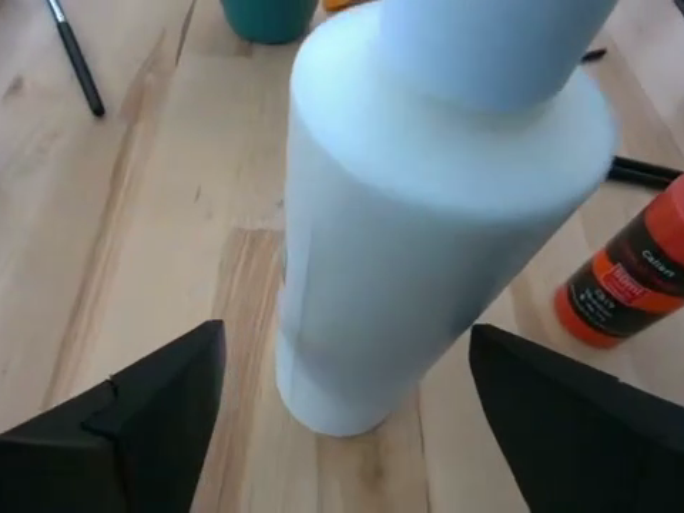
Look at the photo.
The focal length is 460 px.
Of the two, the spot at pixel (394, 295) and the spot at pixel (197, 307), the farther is the spot at pixel (197, 307).
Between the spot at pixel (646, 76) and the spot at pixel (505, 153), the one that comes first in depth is the spot at pixel (505, 153).
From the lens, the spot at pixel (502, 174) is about 0.062 m away.
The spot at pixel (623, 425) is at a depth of 0.065 m.
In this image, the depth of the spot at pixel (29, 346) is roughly 0.169 m.
